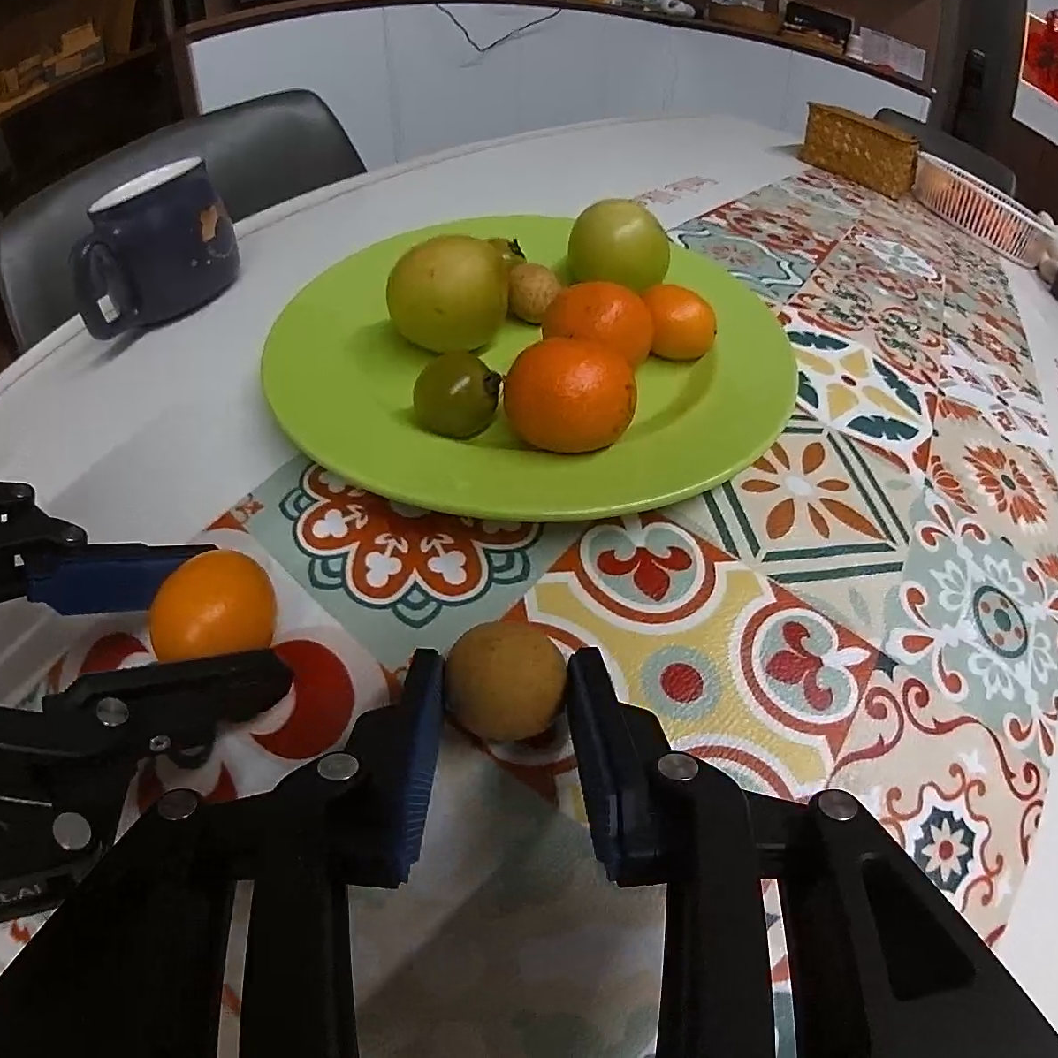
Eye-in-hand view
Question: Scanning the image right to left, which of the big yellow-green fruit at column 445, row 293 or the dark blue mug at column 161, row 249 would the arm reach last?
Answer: the dark blue mug

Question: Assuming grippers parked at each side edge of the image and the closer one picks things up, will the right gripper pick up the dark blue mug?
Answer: no

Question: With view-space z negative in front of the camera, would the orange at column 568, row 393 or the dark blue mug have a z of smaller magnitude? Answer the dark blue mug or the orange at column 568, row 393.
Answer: the orange

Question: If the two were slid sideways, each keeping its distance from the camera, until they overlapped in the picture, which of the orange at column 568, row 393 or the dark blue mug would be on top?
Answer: the orange

